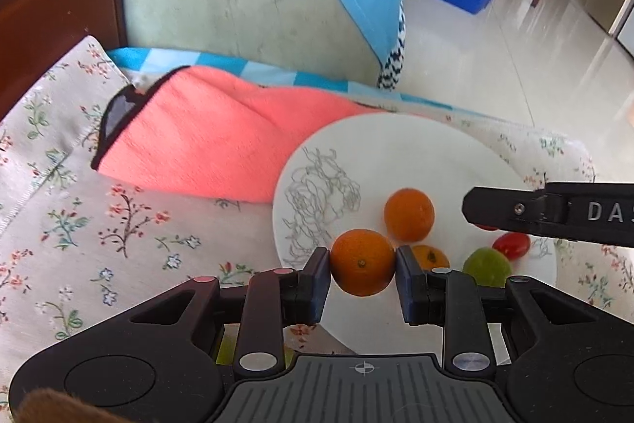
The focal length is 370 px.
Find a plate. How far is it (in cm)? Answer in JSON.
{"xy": [336, 183], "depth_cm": 25.0}
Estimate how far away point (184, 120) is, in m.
0.24
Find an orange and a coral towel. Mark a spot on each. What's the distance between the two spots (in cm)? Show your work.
Orange: at (361, 254), depth ~ 14.2 cm
Coral towel: at (209, 133), depth ~ 24.1 cm
Offset across the image ~ 12.4 cm
Depth offset = 24.1 - 14.2 = 9.9 cm
Straight-line distance = sqrt(offset across the image**2 + depth offset**2) = sqrt(12.4**2 + 9.9**2) = 15.9 cm
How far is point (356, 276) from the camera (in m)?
0.14
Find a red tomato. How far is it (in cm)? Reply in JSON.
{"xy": [512, 245], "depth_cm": 23.5}
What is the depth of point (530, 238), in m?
0.25
